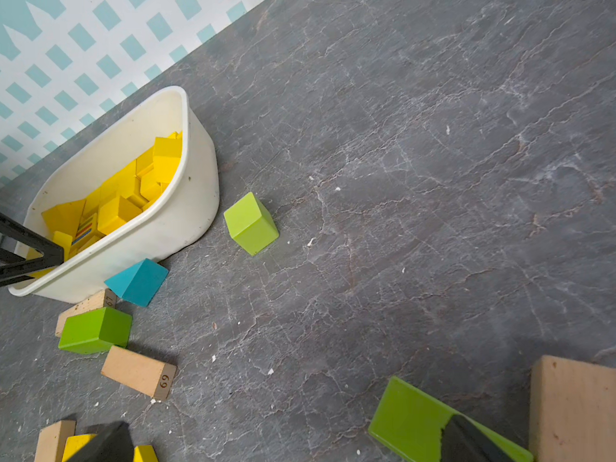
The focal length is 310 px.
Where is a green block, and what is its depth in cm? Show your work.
Location: (251, 225)
Edge pixels: (234, 204), (266, 246)
Size in pixels = √((266 - 234)² + (246 - 204)²) = 53 px
Real size ≈ 4.1 cm
Distance from the camera = focal length · real size / size in pixels = 310 · 4.1 / 53 = 24.0 cm
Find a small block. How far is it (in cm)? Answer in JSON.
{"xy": [149, 375], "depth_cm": 25.0}
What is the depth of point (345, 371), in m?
0.194
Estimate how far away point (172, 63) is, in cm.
56.3
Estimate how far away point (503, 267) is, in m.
0.177
